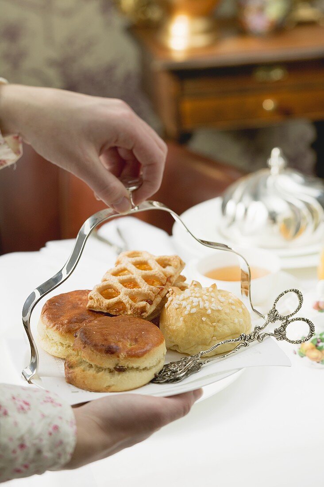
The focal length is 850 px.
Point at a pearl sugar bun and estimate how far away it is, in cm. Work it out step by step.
Pixel: (202, 319)
Edge pixels: (160, 321), (250, 317)
Size in the image = √((250 - 160)² + (321 - 317)²) = 90 px
True size ≈ 7.8 cm
Distance from the camera = focal length × true size / size in the image = 850 × 7.8 / 90 = 73.7 cm
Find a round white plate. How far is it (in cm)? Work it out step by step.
Pixel: (210, 232)
Edge pixels: (175, 223), (317, 259)
Size in the image = √((317 - 175)² + (259 - 223)²) = 146 px
True size ≈ 18.4 cm
Distance from the camera = focal length × true size / size in the image = 850 × 18.4 / 146 = 107.1 cm
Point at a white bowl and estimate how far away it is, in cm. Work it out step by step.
Pixel: (233, 260)
Edge pixels: (189, 267), (277, 274)
Size in the image = √((277 - 189)² + (274 - 267)²) = 88 px
True size ≈ 9.4 cm
Distance from the camera = focal length × true size / size in the image = 850 × 9.4 / 88 = 90.8 cm
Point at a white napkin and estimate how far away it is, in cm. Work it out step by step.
Pixel: (191, 383)
Edge pixels: (19, 371), (290, 363)
Size in the image = √((290 - 19)² + (371 - 363)²) = 271 px
True size ≈ 21.9 cm
Distance from the camera = focal length × true size / size in the image = 850 × 21.9 / 271 = 68.7 cm
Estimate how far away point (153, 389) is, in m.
0.673
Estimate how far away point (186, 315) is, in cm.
72.2
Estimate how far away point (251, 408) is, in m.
0.756
